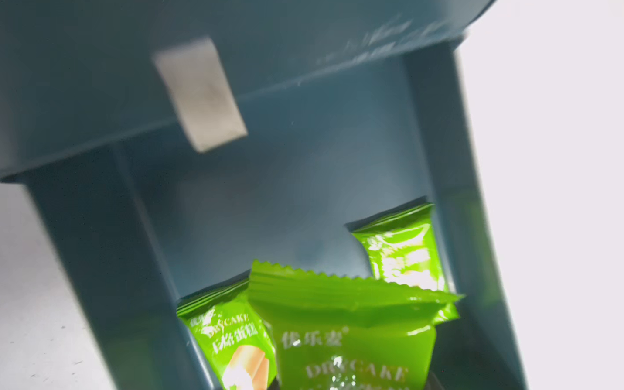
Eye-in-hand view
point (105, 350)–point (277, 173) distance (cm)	11.8
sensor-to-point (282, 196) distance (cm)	18.9
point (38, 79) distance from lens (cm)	6.9
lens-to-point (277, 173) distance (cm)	18.8
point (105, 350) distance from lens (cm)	13.2
